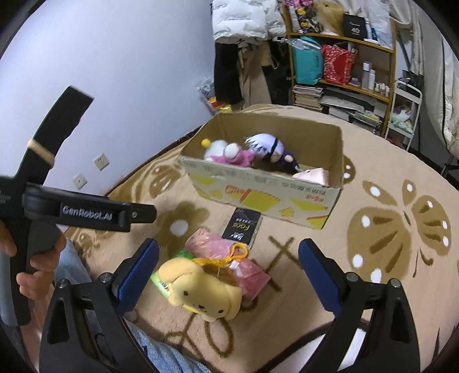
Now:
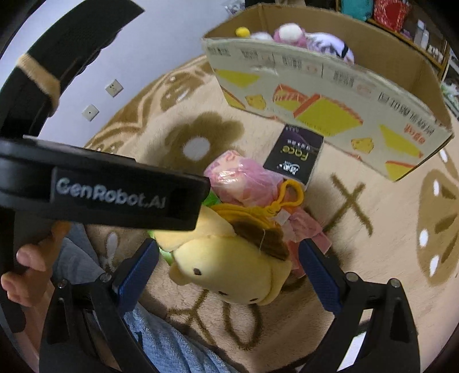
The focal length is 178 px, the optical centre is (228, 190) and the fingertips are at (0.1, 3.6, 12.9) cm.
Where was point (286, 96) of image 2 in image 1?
[232, 191]
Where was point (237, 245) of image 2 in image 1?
[206, 277]
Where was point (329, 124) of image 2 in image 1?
[261, 204]
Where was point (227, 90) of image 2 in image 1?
[197, 187]
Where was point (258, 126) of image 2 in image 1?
[218, 210]
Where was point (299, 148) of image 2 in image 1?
[243, 223]
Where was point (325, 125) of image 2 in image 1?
[259, 205]
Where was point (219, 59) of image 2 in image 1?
[190, 169]
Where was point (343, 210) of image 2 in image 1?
[278, 256]
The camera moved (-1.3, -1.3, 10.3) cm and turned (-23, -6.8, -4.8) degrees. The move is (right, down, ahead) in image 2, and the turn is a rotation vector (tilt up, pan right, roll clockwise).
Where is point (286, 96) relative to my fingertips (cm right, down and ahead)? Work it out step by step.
In image 1: (232, 191)
Lens distortion: too large to triangulate
Depth by eye: about 14.7 cm
Right of the camera: about 5.6 cm
Down from the camera: about -9.1 cm
Offset = (right, down, depth) - fingertips = (5.6, -9.1, 14.7) - (0.1, 3.6, 12.9) = (5.5, -12.7, 1.8) cm
Between the fingers? no
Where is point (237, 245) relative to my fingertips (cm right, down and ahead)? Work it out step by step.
In image 1: (206, 277)
Lens distortion: too large to triangulate
Depth by eye: about 9.8 cm
Right of the camera = (x - centre x) * depth / focal length = (237 - 228) * 9.8 / 178 = 0.5 cm
Down from the camera = (y - centre y) * depth / focal length = (245 - 190) * 9.8 / 178 = 3.0 cm
Offset = (right, down, depth) - fingertips = (0.5, 3.0, 9.8) - (0.1, 3.6, 12.9) = (0.4, -0.6, -3.1) cm
Between the fingers? maybe
